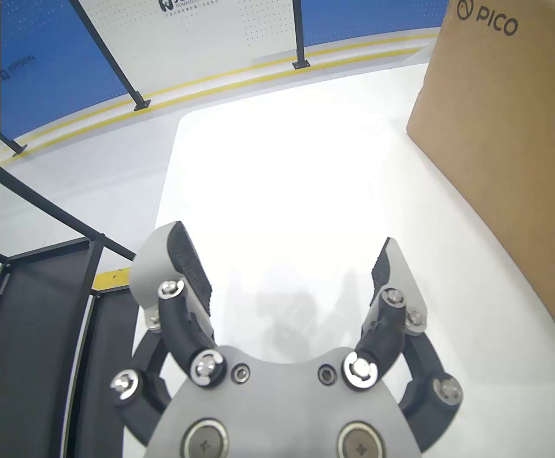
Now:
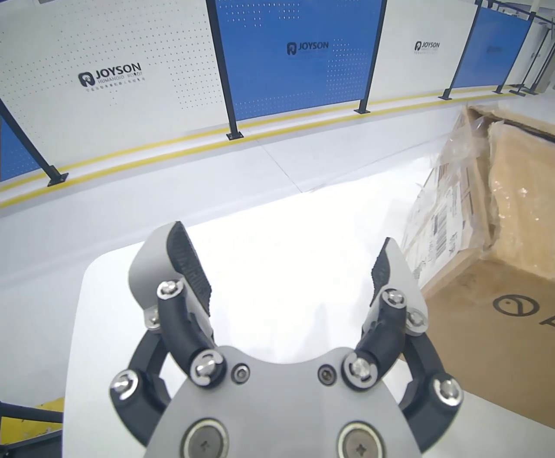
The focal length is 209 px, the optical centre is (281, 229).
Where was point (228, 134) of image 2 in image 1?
[294, 63]
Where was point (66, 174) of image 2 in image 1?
[148, 101]
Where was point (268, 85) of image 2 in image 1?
[344, 4]
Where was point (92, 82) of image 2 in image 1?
[170, 6]
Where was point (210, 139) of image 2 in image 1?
[277, 67]
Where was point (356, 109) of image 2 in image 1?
hidden
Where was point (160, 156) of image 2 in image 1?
[227, 85]
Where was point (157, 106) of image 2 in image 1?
[227, 30]
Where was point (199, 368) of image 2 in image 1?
on the gripper
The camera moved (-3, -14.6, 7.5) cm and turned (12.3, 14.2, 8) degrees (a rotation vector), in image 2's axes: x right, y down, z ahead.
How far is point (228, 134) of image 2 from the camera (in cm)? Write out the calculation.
In image 1: (294, 63)
Lens distortion: small
Without the rotation = (294, 63) rotated by (-12.3, -14.2, -8) degrees = (225, 126)
Parallax in y = 126 − 134 = -8 px, too small to triangulate
Depth ≈ 191.5 cm
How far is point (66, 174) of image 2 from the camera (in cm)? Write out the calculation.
In image 1: (148, 101)
Lens distortion: too large to triangulate
Depth ≈ 158.0 cm
